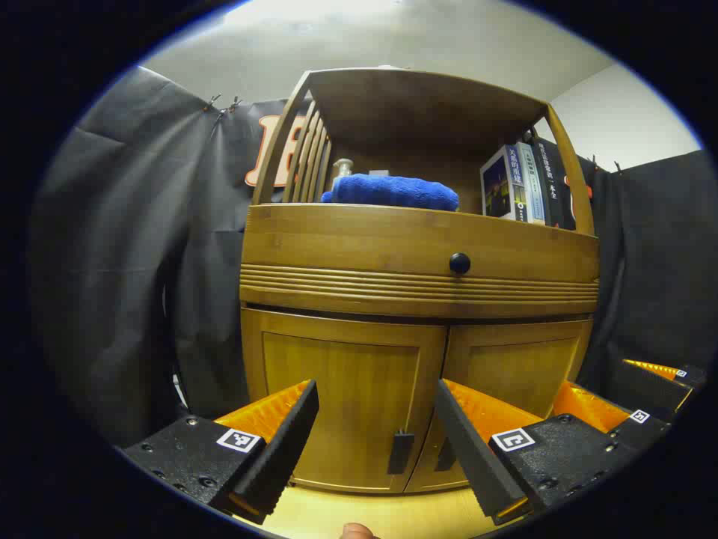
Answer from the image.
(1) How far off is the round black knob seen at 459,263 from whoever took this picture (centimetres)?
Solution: Around 24.5 cm.
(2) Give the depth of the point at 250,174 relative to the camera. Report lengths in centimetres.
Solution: Around 66.1 cm.
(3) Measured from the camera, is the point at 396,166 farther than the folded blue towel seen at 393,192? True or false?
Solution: True.
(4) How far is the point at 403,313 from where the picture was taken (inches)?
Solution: Around 10.3 in.
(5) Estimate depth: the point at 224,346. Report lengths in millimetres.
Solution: Around 616 mm.
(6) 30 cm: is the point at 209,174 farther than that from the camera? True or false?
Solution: True.
